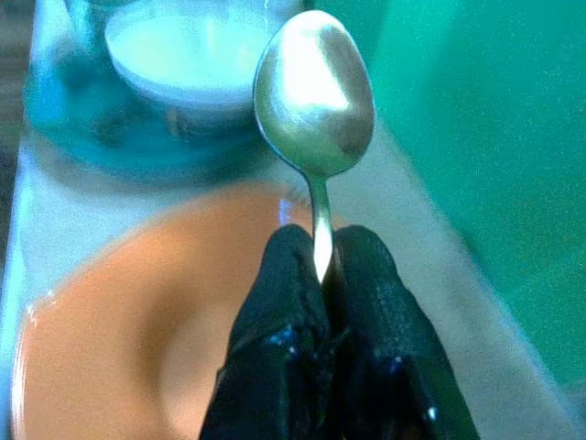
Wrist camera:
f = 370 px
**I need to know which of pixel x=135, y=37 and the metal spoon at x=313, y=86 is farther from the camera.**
Pixel x=135, y=37.

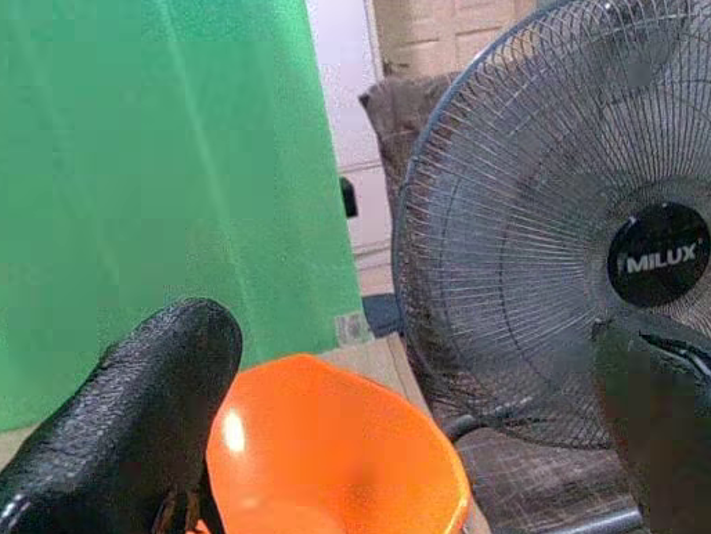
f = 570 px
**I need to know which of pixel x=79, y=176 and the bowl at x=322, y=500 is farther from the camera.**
Pixel x=79, y=176.

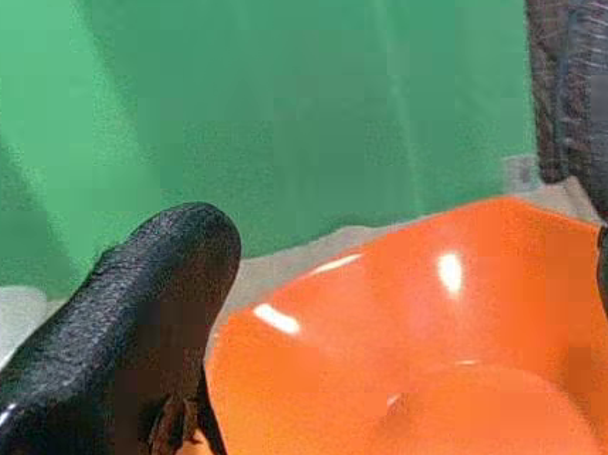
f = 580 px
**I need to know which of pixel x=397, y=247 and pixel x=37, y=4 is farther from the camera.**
Pixel x=37, y=4.

